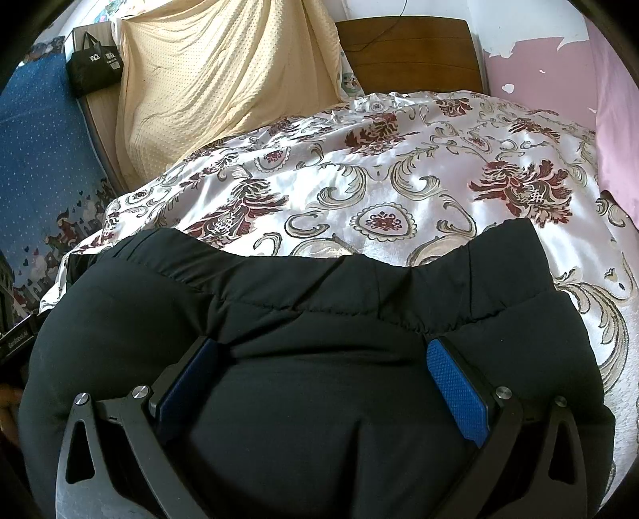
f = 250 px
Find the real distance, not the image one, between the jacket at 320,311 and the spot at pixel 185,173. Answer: 21.8 in
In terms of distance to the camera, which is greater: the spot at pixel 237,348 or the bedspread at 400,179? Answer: The bedspread at 400,179
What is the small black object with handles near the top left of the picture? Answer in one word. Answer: Bag
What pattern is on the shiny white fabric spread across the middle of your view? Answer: It has dark red floral motifs with grey-beige paisley swirls.
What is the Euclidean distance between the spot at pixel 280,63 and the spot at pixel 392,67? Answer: 22.2 in
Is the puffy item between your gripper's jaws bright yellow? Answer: No, it's a very dark colour.
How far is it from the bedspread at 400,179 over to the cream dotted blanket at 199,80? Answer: 41.7 in
